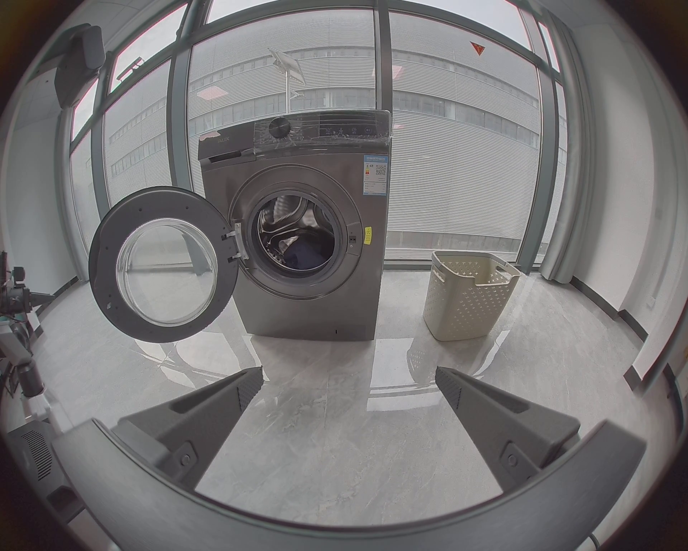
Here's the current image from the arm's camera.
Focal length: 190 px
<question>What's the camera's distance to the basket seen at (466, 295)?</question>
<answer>About 0.63 m</answer>
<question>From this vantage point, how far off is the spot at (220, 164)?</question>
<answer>About 0.45 m</answer>
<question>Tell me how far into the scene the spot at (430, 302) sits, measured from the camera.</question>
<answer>About 0.81 m</answer>
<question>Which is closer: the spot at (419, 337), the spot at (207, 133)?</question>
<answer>The spot at (207, 133)</answer>
